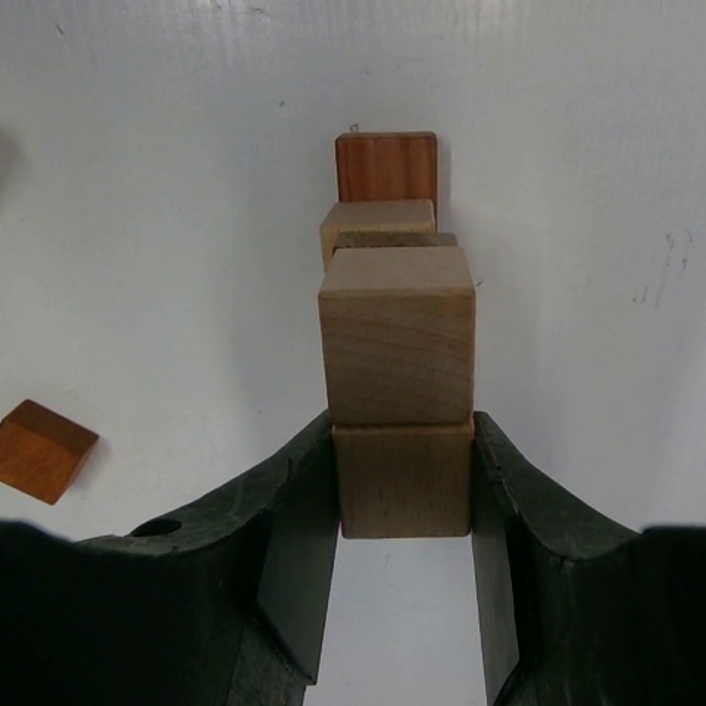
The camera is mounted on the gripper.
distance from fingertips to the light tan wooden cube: 25 millimeters
